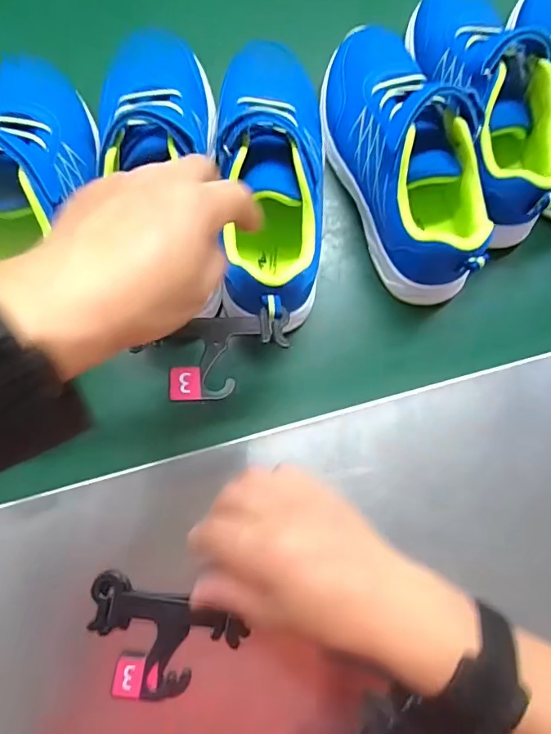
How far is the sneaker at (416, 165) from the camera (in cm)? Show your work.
Opposite edges: (350, 31), (462, 288)
Real span across the view ~ 22.2 cm
Span in the image = sqrt((462 - 350)**2 + (288 - 31)**2) = 280 px
Focal length ~ 470 px
Depth = focal length * real span / span in the image = 470 * 22.2 / 280 = 37.3 cm
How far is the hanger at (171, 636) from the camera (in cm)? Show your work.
Opposite edges: (87, 629), (248, 630)
Real span across the view ~ 10.7 cm
Span in the image = sqrt((248 - 87)**2 + (630 - 629)**2) = 161 px
Depth = focal length * real span / span in the image = 470 * 10.7 / 161 = 31.2 cm
